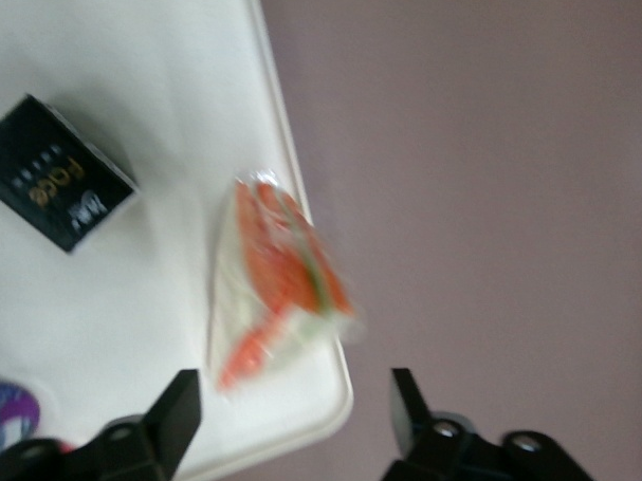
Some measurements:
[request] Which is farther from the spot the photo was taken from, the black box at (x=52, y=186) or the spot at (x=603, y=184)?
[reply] the spot at (x=603, y=184)
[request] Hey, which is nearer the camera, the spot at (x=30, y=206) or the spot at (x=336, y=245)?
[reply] the spot at (x=30, y=206)
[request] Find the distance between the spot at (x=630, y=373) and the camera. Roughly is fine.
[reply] 408 mm
